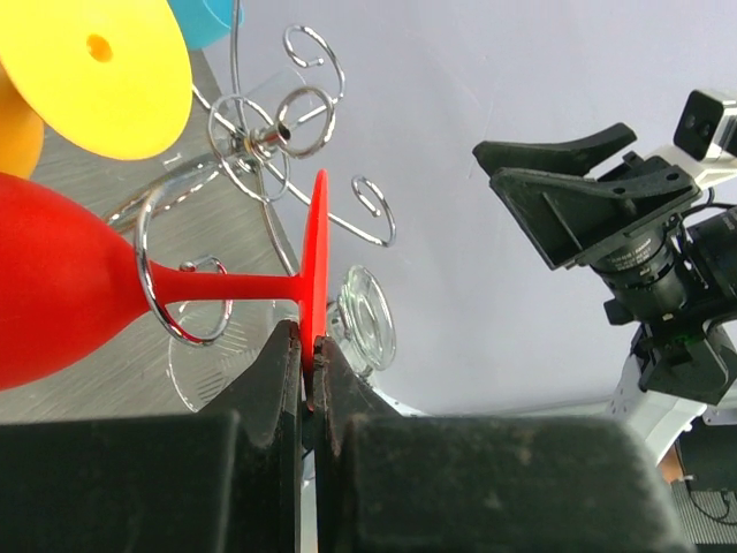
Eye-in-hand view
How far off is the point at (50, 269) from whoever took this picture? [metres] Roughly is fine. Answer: About 0.13 metres.
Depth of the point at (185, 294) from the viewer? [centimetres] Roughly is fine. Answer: It's 14 centimetres away.
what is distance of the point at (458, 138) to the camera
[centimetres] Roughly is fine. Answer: It's about 75 centimetres away.
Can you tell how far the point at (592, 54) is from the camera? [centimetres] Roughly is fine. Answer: It's roughly 66 centimetres from the lens.
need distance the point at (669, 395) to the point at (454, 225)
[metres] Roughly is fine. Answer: Looks like 0.41 metres.
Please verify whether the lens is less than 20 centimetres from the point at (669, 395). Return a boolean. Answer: false
